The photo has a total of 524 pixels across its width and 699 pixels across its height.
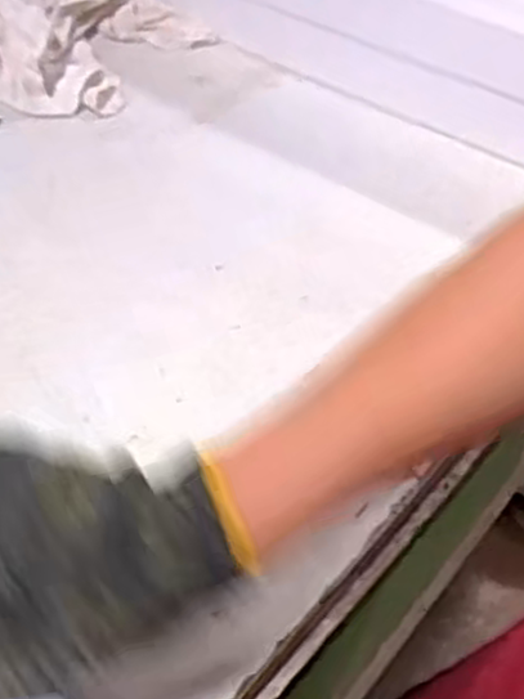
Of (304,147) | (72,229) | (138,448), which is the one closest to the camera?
(138,448)

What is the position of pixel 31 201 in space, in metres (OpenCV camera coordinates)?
(-0.159, -0.101, 0.678)

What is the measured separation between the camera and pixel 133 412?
0.553 m

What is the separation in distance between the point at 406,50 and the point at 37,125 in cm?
27.4

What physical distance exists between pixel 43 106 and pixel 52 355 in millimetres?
273

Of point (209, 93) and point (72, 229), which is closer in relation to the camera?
point (72, 229)

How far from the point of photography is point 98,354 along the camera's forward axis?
57.9 cm

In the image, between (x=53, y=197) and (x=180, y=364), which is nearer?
(x=180, y=364)

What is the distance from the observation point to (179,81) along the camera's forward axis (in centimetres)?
80.4

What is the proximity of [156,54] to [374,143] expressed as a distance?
21.7 centimetres

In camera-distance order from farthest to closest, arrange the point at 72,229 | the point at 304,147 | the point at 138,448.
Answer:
the point at 304,147 → the point at 72,229 → the point at 138,448

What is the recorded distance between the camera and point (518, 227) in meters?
0.408

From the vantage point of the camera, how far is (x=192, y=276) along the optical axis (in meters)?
0.632

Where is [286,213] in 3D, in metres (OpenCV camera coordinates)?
(0.015, -0.090, 0.678)

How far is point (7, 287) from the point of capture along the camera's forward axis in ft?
2.045

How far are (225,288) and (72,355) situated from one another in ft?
0.350

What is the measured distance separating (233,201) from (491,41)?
0.654ft

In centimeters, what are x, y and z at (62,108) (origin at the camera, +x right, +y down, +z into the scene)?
(-15.5, -18.5, 77.0)

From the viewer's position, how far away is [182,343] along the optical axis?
59.0 centimetres

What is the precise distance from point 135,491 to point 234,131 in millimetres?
424

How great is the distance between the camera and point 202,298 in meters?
0.615

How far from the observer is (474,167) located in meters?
0.691

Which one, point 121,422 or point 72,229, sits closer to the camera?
point 121,422
